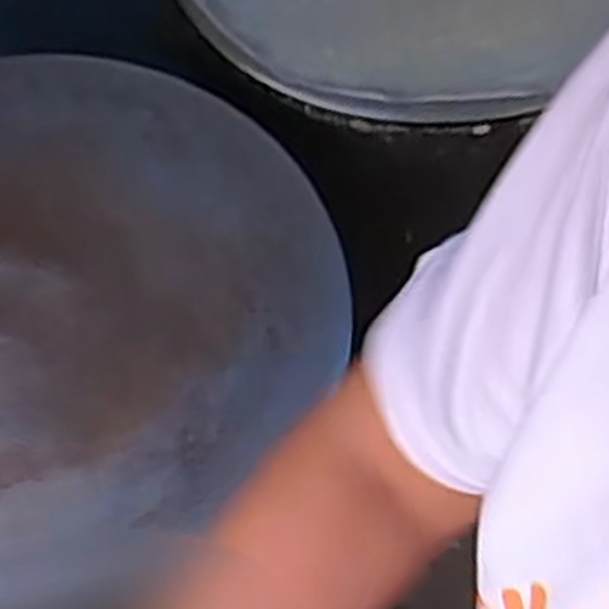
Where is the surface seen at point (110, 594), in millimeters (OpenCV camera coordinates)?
(-101, 151, 494)

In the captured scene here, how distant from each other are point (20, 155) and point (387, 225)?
0.279 m

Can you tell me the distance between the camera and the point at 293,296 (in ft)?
1.858

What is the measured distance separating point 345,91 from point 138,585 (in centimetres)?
35.5

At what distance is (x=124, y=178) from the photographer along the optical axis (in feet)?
2.013

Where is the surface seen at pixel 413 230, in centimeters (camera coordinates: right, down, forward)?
(7.8, -5.3, 76.8)

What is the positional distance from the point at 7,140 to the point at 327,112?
8.22 inches

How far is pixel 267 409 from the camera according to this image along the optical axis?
1.765ft

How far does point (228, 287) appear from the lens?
1.874 feet

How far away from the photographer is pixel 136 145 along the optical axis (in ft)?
2.075

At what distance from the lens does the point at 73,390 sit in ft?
1.755

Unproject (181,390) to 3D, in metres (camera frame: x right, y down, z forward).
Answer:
(-0.068, 0.048, 0.541)

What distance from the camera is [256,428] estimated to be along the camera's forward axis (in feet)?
1.754

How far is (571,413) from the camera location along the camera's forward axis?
0.931 ft

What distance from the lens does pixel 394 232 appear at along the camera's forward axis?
30.19 inches
